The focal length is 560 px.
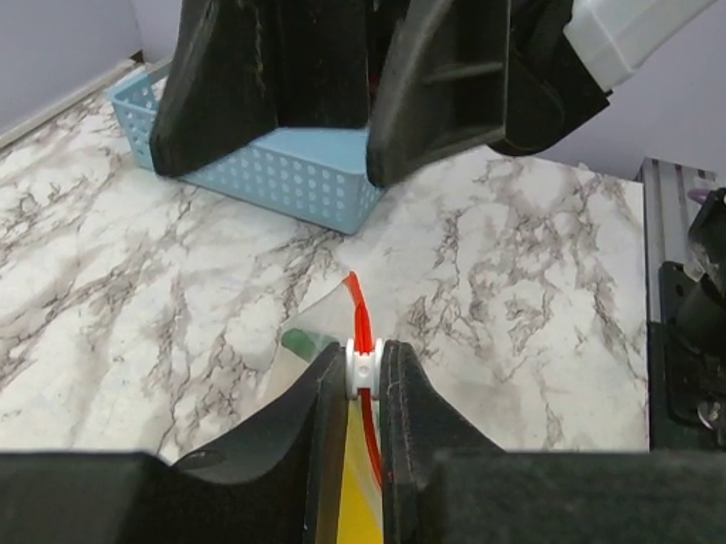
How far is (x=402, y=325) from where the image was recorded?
19.29 inches

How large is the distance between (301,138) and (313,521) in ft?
2.141

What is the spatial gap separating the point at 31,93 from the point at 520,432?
0.692m

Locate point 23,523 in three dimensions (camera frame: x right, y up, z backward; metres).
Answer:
(-0.019, -0.014, -0.031)

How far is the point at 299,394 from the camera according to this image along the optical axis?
0.341 feet

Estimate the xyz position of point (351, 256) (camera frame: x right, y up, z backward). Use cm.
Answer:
(-1.1, 1.5, -55.1)

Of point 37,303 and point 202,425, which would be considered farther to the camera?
point 37,303

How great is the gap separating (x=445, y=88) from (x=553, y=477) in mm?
159

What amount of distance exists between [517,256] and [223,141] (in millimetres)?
434

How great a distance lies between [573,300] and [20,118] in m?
0.674

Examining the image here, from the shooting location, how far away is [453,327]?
493 mm

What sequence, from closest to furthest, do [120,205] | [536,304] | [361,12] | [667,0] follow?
[361,12], [667,0], [536,304], [120,205]

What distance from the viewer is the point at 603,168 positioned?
73.8 cm

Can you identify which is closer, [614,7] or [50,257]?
[614,7]

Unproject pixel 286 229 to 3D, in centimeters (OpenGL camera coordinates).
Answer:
(-7.8, 4.3, -57.6)

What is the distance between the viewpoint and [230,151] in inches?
7.51

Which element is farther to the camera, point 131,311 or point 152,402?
point 131,311

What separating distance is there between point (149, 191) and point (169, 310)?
0.179 m

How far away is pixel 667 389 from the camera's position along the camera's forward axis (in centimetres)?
44.8

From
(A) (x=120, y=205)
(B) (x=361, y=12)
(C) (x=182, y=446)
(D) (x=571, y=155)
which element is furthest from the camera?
(D) (x=571, y=155)

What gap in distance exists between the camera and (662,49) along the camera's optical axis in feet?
2.036

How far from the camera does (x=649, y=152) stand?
705 mm

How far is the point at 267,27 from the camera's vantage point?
208 mm
